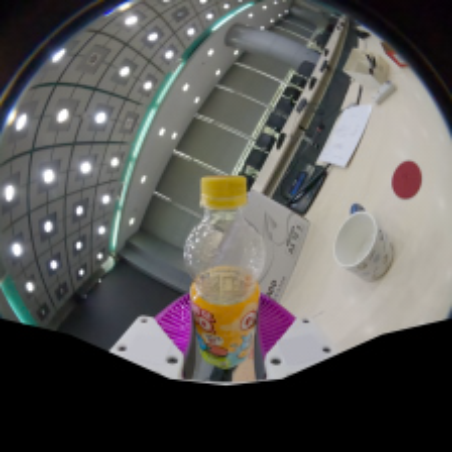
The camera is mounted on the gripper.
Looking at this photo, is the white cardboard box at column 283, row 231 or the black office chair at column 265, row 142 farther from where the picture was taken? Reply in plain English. Probably the black office chair.
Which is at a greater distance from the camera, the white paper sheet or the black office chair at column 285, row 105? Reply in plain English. The farther one is the black office chair.
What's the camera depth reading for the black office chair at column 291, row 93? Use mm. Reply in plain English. Depth: 4142 mm.
